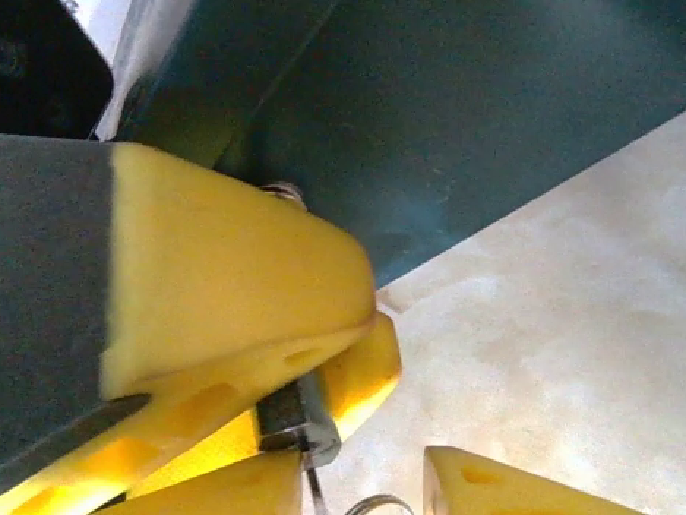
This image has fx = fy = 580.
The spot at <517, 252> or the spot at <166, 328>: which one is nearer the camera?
the spot at <166, 328>
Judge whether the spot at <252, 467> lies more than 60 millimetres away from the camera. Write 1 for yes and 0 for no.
1
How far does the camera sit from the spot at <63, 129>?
146 millimetres
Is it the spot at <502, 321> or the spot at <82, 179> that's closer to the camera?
the spot at <82, 179>
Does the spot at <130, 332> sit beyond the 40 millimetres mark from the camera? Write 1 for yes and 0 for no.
1
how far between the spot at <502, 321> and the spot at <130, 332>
96 millimetres
